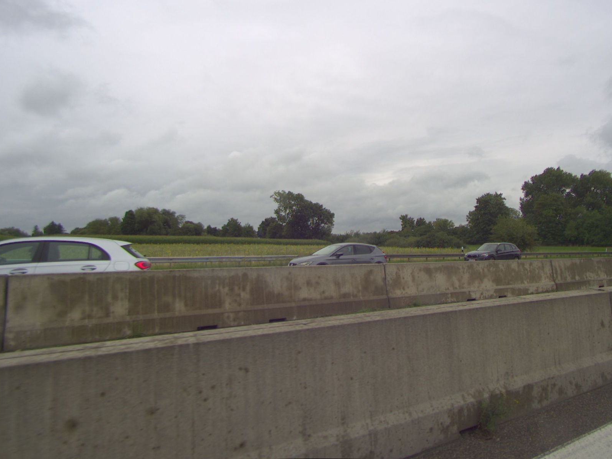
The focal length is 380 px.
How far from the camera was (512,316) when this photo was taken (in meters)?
3.22

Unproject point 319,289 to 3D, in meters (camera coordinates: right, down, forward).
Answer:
(0.24, 1.06, 6.86)

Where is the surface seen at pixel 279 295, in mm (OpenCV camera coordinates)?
(-445, 1092, 6453)

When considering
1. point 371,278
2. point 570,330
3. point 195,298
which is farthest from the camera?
point 371,278

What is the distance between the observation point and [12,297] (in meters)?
4.83

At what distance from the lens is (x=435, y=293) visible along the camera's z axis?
8.07m

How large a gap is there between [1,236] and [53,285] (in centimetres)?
9672

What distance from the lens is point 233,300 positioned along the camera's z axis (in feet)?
20.1

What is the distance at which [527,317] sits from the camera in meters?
3.30

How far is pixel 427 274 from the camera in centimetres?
815

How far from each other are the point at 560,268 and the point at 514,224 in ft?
241

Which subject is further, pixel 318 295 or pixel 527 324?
pixel 318 295

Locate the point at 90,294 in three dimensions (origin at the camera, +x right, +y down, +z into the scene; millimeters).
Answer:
(-2901, 841, 5205)

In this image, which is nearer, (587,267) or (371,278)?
(371,278)

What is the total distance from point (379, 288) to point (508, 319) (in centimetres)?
429

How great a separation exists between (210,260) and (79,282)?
9.54ft

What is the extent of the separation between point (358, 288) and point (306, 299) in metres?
1.14

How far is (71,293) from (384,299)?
17.1 feet

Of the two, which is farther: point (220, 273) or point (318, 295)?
point (318, 295)

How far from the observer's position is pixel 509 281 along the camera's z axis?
30.8 feet

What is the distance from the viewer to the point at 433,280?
824cm

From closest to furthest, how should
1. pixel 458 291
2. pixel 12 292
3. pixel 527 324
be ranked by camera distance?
pixel 527 324, pixel 12 292, pixel 458 291

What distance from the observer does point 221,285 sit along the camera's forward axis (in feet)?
19.8
